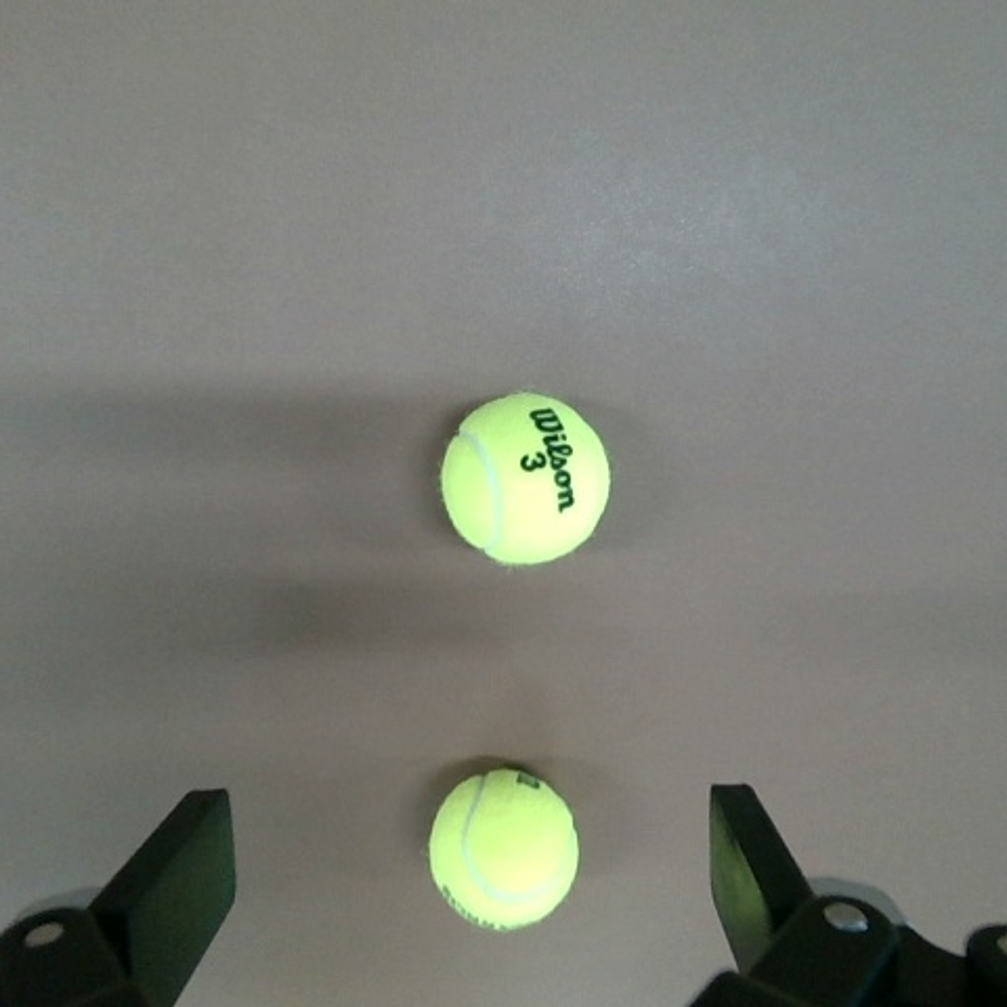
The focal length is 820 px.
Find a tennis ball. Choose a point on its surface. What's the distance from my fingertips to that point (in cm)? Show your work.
Where the fingertips would meet: at (471, 802), depth ≈ 16.4 cm
Tennis ball: at (504, 850), depth ≈ 34.3 cm
Ahead = object depth - fingertip depth = 34.3 - 16.4 = 17.9 cm
Right of the fingertips ≈ 0.2 cm
Down from the fingertips ≈ 8.6 cm
Total distance = sqrt(ahead^2 + right^2 + down^2) = sqrt(17.9^2 + 0.2^2 + 8.6^2) = 19.9 cm
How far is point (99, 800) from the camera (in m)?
0.387
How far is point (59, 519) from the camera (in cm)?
35.5
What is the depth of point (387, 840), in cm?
39.9
